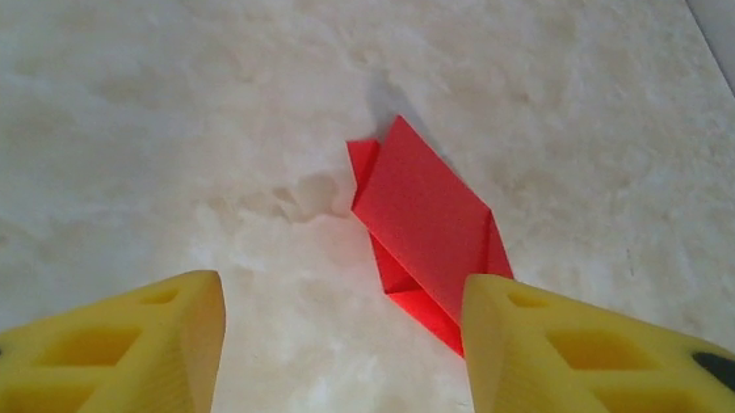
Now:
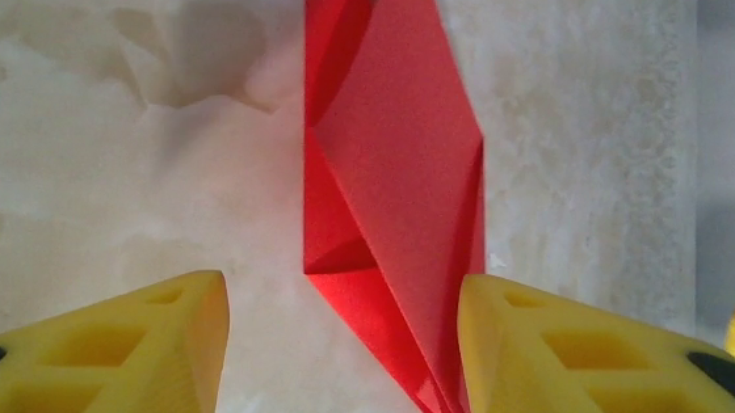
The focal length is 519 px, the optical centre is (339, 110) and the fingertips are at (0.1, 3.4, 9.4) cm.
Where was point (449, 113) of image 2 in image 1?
[455, 198]
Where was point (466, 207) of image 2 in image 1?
[481, 250]
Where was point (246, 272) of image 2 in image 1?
[352, 294]
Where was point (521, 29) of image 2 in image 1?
[503, 137]
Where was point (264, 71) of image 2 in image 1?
[338, 199]
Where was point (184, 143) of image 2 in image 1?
[311, 237]
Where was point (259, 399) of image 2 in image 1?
[375, 360]
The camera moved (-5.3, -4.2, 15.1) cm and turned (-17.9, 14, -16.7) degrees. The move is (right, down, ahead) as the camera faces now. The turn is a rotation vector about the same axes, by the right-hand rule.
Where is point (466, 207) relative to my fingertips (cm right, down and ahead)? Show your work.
Match in image 1: (481, 250)
Lens distortion: small
With the camera's turn undone = (481, 250) rotated by (17.9, -14, 16.7) degrees = (329, 99)
Parallax in x = 329 − 466 = -137 px
Pixels from centre = 329 − 339 = -10 px
Depth = (focal length × move right − pixels from centre × move ahead) ÷ parallax = (519 × (-5.3) − (-10) × 15.1) ÷ (-137) = (-2750.7 − (-151)) ÷ (-137) = -2599.7 ÷ (-137) = 19.0 cm
Right of the camera = (x − centre x) × depth ÷ focal length = (466 − 339) × 19.0 ÷ 519 = 4.6 cm
Down from the camera = (y − centre y) × depth ÷ focal length = (207 − 110) × 19.0 ÷ 519 = 3.6 cm
Offset = (right, down, depth) − fingertips = (4.6, 3.6, 19.0) − (0.1, 3.4, 9.4) = (4.5, 0.2, 9.6) cm
Between the fingers? no
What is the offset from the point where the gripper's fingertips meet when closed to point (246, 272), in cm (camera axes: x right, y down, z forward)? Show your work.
Match in image 1: (352, 294)
Lens distortion: small
With the camera's turn undone = (352, 294) rotated by (17.9, -14, 16.7) degrees = (197, 107)
Parallax in y = 107 − 272 = -165 px
Pixels from centre = 107 − 110 = -3 px
Depth = (focal length × move down − pixels from centre × move ahead) ÷ parallax = (519 × (-4.2) − (-3) × 15.1) ÷ (-165) = (-2179.8 − (-45.3)) ÷ (-165) = -2134.5 ÷ (-165) = 12.9 cm
Right of the camera = (x − centre x) × depth ÷ focal length = (246 − 339) × 12.9 ÷ 519 = -2.3 cm
Down from the camera = (y − centre y) × depth ÷ focal length = (272 − 110) × 12.9 ÷ 519 = 4.0 cm
Offset = (right, down, depth) − fingertips = (-2.3, 4.0, 12.9) − (0.1, 3.4, 9.4) = (-2.4, 0.6, 3.5) cm
Between the fingers? no
